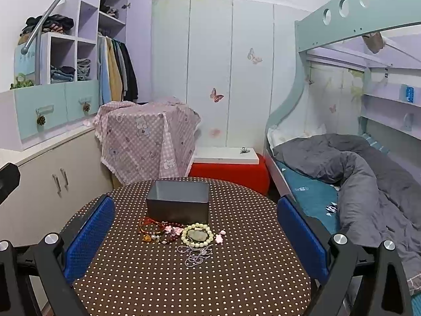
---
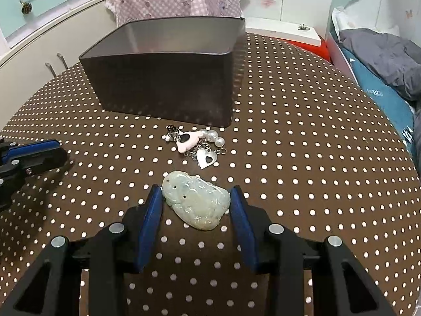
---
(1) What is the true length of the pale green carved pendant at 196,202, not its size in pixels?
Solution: about 0.042 m
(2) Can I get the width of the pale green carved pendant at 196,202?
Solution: about 0.028 m
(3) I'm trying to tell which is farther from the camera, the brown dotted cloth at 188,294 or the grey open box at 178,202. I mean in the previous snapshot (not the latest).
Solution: the grey open box
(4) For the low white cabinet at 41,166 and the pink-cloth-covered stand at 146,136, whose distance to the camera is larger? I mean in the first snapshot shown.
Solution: the pink-cloth-covered stand
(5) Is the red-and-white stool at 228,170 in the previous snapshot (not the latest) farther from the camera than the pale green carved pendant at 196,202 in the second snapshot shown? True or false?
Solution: true
